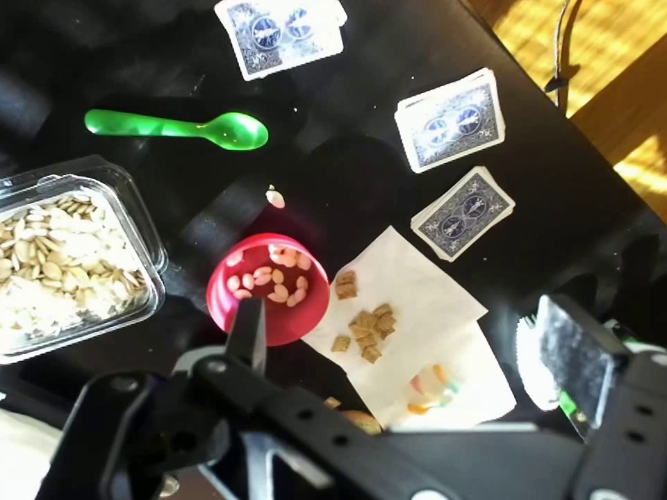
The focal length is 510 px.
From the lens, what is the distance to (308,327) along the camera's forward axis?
533mm

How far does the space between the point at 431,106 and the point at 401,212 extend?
107mm

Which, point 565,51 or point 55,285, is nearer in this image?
point 55,285

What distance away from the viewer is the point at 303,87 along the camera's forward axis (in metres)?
0.452

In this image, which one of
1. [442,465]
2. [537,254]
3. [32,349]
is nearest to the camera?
[442,465]

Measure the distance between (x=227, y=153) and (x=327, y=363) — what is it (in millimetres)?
274

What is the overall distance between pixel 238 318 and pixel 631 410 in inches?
3.64

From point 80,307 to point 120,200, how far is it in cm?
10.7

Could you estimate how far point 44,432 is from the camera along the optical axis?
536 mm

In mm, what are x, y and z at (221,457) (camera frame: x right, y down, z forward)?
(-26, 47, 114)

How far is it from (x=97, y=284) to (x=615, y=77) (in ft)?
4.347

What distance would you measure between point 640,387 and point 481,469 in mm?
40

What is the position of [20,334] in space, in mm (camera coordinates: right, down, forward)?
(-296, 80, 467)

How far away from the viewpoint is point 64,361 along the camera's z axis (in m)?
0.559

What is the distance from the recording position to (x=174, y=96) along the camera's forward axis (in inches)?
17.41

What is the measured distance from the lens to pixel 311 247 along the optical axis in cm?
52.6

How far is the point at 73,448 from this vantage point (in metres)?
0.087

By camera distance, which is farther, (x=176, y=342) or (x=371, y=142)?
(x=176, y=342)

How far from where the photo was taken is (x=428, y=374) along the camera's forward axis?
2.033 ft

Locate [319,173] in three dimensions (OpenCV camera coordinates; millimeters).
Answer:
(-13, -74, 490)

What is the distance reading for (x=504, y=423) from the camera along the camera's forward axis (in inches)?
26.63

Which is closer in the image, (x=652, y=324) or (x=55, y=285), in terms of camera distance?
(x=55, y=285)

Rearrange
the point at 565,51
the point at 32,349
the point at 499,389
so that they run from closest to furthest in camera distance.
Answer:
the point at 32,349
the point at 499,389
the point at 565,51
